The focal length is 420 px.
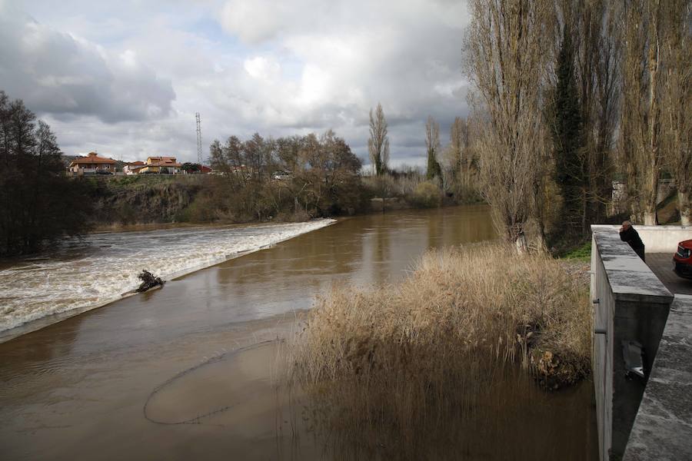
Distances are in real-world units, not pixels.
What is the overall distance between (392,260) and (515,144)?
6.45 metres

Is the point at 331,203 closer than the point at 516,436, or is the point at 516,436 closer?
the point at 516,436

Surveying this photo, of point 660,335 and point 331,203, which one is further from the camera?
point 331,203

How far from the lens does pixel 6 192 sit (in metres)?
21.8

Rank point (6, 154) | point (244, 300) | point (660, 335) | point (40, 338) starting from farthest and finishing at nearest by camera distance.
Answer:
point (6, 154) → point (244, 300) → point (40, 338) → point (660, 335)

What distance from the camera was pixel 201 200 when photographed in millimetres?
46781

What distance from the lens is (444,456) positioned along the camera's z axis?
431 centimetres

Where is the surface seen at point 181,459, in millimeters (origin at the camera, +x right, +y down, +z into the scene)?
(-1769, 2454, 4477)

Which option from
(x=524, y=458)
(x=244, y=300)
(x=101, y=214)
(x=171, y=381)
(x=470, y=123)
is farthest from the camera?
(x=101, y=214)

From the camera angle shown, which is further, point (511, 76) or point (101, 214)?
point (101, 214)

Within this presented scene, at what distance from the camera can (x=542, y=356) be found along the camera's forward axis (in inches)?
242

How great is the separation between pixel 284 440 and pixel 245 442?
0.45 metres

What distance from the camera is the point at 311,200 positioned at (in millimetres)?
46594

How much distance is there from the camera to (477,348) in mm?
6477

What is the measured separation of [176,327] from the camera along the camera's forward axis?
924 cm

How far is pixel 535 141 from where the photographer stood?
1306 centimetres

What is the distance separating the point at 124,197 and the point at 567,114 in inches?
1942

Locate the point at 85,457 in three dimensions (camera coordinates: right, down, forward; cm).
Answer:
(-287, 251, 460)

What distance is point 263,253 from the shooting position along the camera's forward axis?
21109 mm

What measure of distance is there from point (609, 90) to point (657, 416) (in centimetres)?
1872

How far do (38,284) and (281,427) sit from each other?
13853 millimetres

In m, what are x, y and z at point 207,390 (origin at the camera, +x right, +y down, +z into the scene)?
(-2.00, 2.32, 6.04)

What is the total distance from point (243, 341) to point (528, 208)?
32.1 ft
